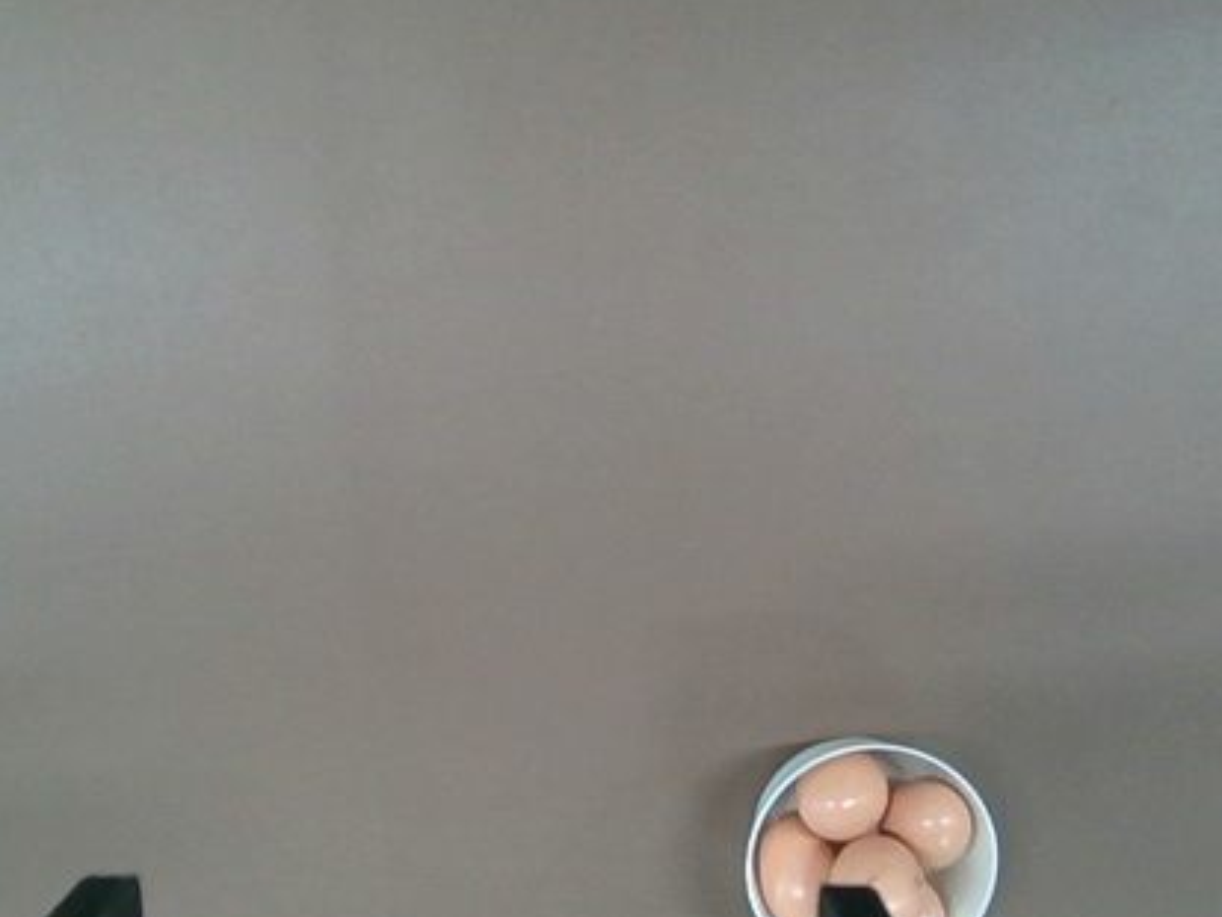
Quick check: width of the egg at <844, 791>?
Roughly 4.4cm
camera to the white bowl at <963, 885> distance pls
Roughly 53.5cm
